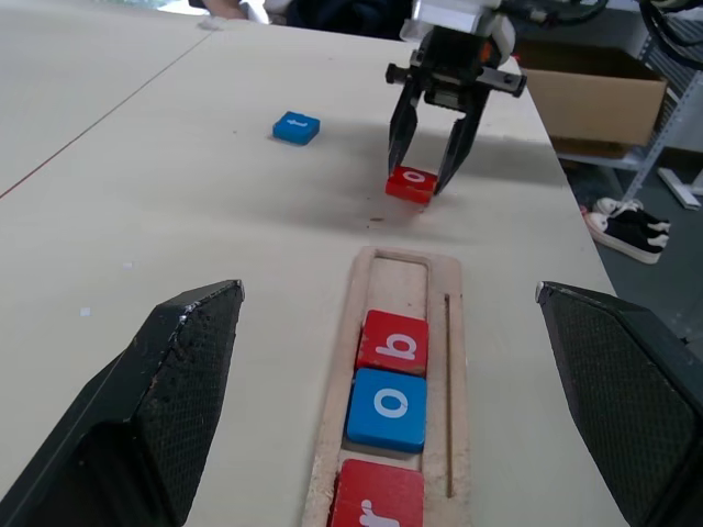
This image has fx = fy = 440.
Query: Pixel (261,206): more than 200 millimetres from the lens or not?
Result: yes
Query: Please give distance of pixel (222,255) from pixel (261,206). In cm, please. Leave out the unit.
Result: 5.1
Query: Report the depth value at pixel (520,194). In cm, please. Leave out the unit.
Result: 32.2
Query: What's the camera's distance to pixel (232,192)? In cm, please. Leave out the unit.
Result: 28.4
